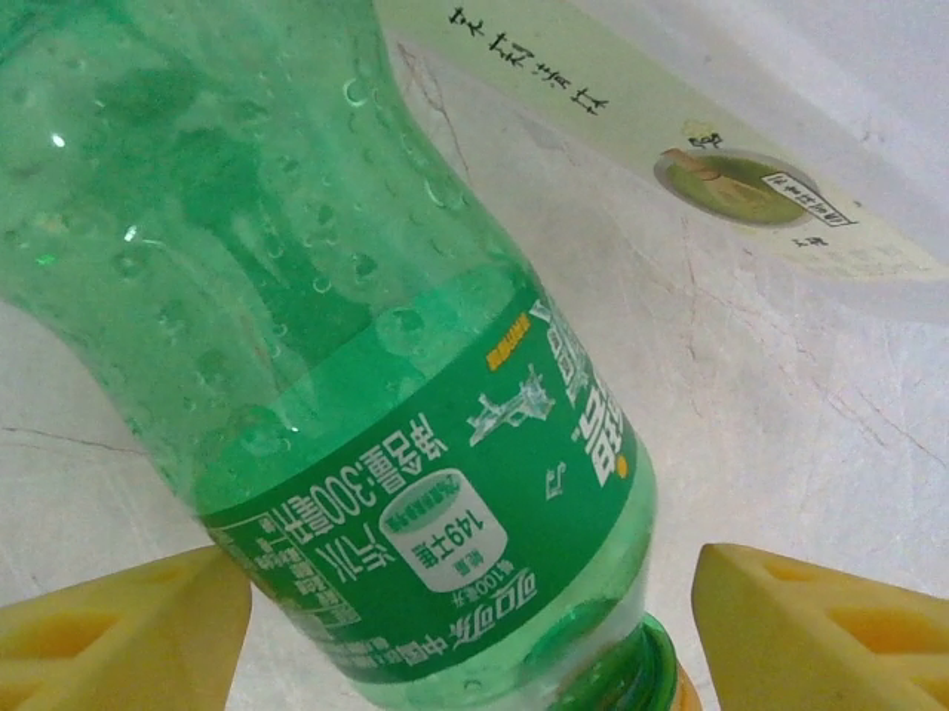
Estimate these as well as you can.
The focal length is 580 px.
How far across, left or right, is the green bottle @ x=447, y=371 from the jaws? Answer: 0.3 cm to the left to line up with the green bottle @ x=447, y=371.
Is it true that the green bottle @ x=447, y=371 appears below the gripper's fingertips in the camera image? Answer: No.
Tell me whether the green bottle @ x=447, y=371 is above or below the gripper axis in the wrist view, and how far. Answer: Roughly 4.2 cm up.
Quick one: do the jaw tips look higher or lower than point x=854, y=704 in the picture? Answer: In the picture, the jaw tips appear higher than point x=854, y=704.
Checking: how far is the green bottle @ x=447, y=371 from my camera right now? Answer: About 6.6 cm.
